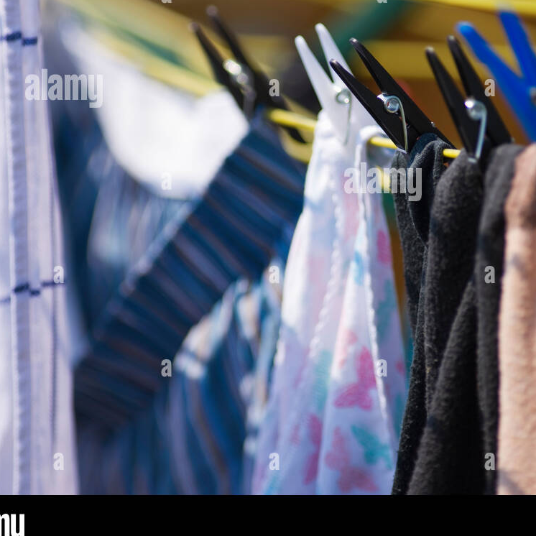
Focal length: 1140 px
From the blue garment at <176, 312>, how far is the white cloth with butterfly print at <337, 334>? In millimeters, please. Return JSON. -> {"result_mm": 131}
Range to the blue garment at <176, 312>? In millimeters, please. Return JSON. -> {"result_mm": 598}
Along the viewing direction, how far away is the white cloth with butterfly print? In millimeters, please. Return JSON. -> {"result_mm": 502}
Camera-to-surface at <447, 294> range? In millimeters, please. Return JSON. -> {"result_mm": 423}
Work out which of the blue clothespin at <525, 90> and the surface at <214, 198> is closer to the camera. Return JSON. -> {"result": "blue clothespin at <525, 90>"}
